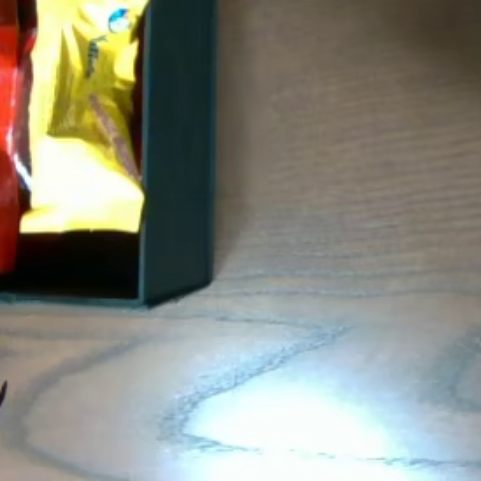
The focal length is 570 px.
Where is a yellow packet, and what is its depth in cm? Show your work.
Location: (90, 0)
Edge pixels: (30, 93), (130, 98)
Size in the image = √((130 − 30)² + (98 − 93)²) = 100 px
Physical size ≈ 3.9 cm
Distance = focal length × physical size ÷ size in the image = 570 × 3.9 ÷ 100 = 22.2 cm
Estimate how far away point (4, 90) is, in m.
0.271
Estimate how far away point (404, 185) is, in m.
0.281
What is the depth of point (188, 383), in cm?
29.8
